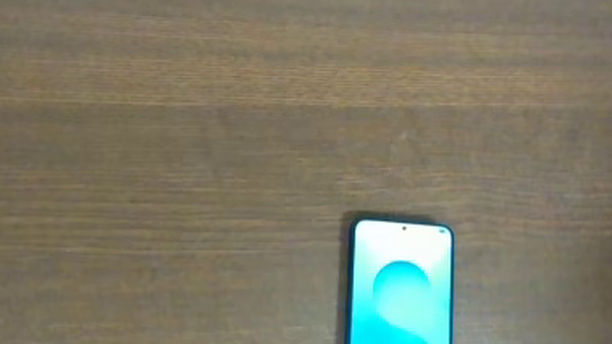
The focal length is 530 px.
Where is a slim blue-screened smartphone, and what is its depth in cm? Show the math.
Location: (401, 251)
Opposite edges: (347, 335), (450, 338)
Size in the image = √((450 − 347)² + (338 − 335)²) = 103 px
Physical size ≈ 7.5 cm
Depth = focal length × physical size ÷ size in the image = 530 × 7.5 ÷ 103 = 38.6 cm
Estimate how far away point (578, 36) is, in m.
0.429
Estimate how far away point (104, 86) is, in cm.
36.8
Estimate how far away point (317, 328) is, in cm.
36.5
